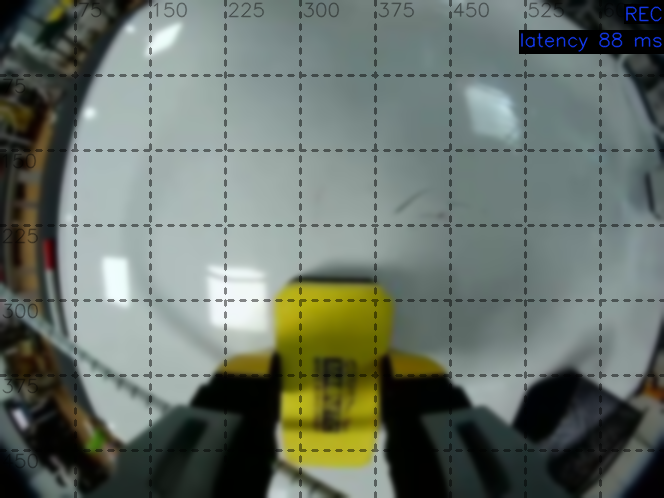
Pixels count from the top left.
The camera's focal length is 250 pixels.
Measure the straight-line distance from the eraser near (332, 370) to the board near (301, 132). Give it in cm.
11.9 cm.
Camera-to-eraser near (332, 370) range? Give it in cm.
9.2 cm.
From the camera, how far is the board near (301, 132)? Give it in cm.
12.6 cm.
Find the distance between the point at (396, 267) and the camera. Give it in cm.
12.4 cm.
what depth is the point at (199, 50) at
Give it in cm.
13.0 cm.
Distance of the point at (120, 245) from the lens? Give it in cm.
13.6 cm.
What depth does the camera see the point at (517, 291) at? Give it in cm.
11.9 cm.
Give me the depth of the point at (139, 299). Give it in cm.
13.6 cm.
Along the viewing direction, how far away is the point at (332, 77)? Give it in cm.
12.4 cm.
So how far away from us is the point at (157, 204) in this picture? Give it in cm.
13.3 cm.
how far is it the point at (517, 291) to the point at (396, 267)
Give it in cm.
8.2 cm.
